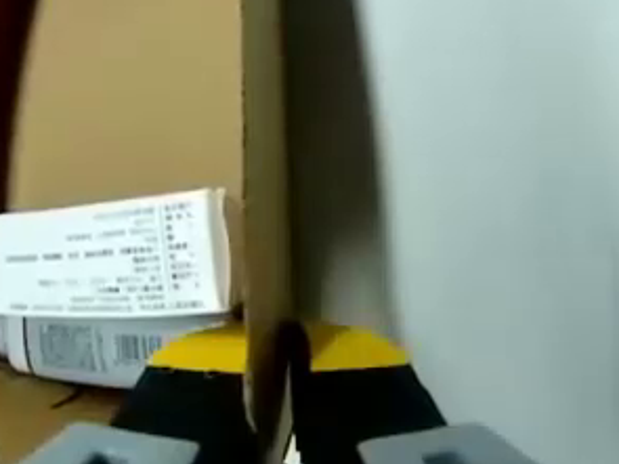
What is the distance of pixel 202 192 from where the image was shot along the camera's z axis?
0.10 meters

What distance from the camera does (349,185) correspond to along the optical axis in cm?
16.0

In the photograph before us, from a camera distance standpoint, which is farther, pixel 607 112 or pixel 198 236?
pixel 607 112

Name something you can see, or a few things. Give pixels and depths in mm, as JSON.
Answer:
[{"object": "open cardboard box", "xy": [133, 40], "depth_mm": 170}, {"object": "white table", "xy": [531, 82], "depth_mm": 155}, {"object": "shoe box", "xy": [91, 40], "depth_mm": 172}]

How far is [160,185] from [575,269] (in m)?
0.17

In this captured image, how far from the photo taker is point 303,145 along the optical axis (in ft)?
0.53

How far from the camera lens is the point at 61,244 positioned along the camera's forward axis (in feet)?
0.32

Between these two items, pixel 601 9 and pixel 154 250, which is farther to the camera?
pixel 601 9

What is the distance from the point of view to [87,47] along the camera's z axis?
172 millimetres

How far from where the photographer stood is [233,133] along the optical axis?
163 millimetres

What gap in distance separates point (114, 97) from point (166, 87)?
1.00 inches

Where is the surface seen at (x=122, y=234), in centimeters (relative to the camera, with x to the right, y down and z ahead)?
(-4.3, 0.2, 9.7)

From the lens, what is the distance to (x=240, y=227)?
0.350ft

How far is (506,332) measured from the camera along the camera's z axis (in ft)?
0.50

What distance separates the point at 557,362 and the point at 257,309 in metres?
0.13

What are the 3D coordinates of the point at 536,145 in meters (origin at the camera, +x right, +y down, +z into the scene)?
(0.089, -0.029, 0.154)

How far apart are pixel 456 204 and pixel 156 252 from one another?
107mm
